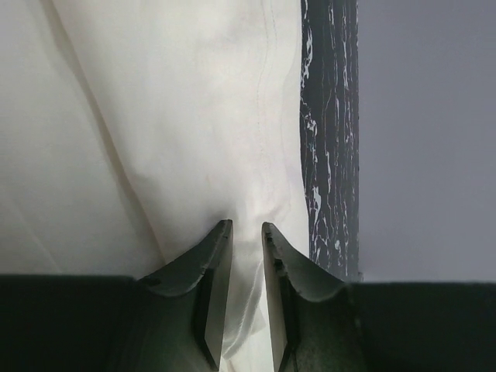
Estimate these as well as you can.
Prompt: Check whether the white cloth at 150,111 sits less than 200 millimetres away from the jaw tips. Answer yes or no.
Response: Yes.

